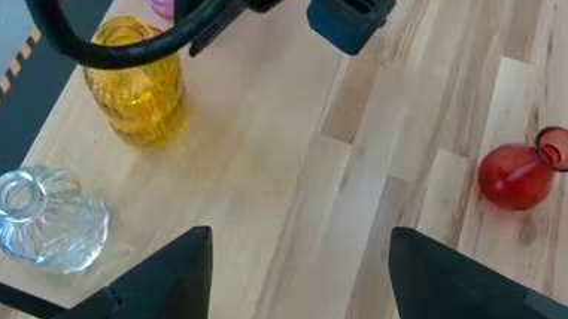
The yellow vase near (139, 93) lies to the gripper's left.
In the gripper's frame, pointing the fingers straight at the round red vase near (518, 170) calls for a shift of 22.9 cm right and 10.5 cm down.
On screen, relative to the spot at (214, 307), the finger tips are higher.
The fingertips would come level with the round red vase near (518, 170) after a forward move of 33.0 cm.
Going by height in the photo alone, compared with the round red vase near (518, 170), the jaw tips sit lower.
